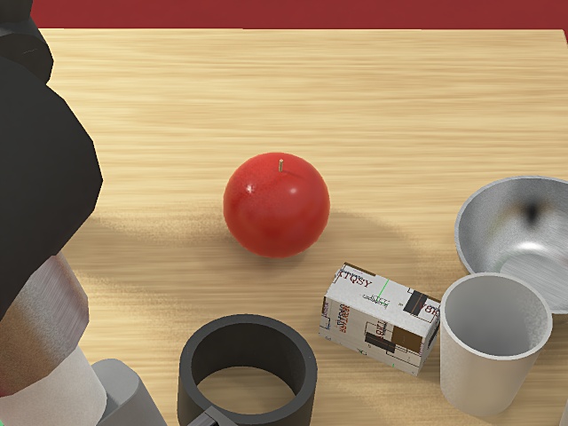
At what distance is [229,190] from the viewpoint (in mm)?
1227

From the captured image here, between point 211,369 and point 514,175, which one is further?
point 514,175

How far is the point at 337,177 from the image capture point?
4.322ft

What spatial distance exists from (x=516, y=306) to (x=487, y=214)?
0.12 m

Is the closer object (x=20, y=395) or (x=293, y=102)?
(x=20, y=395)

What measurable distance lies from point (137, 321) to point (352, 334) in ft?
0.50

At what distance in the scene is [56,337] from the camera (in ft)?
2.24

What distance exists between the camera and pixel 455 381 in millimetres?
1150

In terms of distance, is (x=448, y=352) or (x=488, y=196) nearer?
(x=448, y=352)

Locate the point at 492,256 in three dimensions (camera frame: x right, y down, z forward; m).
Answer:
(0.155, 0.032, 1.266)

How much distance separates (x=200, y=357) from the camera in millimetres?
1149

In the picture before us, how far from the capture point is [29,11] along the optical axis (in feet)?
3.64

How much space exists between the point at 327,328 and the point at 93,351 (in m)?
0.17

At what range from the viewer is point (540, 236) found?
50.35 inches

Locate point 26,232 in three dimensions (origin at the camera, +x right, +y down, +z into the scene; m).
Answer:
(-0.098, 0.008, 0.650)

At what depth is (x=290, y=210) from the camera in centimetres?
120.6

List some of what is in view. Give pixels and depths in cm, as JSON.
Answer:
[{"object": "cup", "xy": [490, 329], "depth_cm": 118.7}]

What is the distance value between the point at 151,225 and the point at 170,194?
35 mm
